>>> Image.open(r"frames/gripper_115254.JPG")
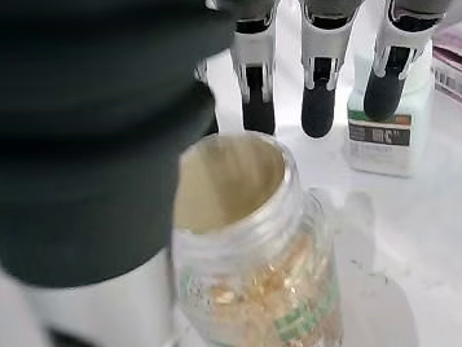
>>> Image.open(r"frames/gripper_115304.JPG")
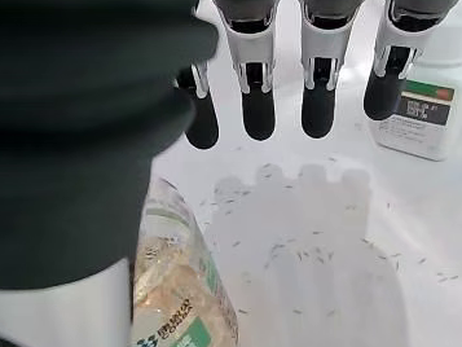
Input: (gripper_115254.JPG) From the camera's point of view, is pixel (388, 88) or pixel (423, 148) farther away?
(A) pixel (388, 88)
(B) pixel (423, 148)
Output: B
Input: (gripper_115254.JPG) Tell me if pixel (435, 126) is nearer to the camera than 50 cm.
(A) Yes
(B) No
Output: A
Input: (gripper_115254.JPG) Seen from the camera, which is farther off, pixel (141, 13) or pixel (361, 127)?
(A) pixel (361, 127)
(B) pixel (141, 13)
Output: A
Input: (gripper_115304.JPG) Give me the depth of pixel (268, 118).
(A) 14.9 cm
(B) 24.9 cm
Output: A
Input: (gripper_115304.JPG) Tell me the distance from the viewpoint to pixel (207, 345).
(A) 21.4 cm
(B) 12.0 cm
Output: B
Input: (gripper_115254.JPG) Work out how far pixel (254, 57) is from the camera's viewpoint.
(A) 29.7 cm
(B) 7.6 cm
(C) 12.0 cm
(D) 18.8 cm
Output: C
